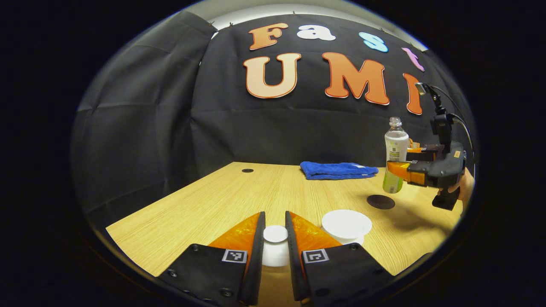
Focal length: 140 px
**Which object lies further away from the lens, the spot at column 380, row 201 or the point at column 234, row 169?**
The point at column 234, row 169.

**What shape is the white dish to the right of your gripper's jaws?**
Round

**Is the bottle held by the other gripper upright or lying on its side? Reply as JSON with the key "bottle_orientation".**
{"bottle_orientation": "upright"}

**camera to the point at column 208, row 204 longer than camera to the point at column 217, row 178? Return a boolean.**
False

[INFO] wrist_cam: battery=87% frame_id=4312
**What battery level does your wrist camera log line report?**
The log line reports a battery level of 87%.

**what is distance of the spot at column 275, row 233 to the camera
I need it in mm.**
Around 101 mm.

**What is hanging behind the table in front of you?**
A black cloth backdrop with large colourful letters on it hangs behind the table.

**depth of the point at column 324, row 175
I need it in mm.**
Around 546 mm.

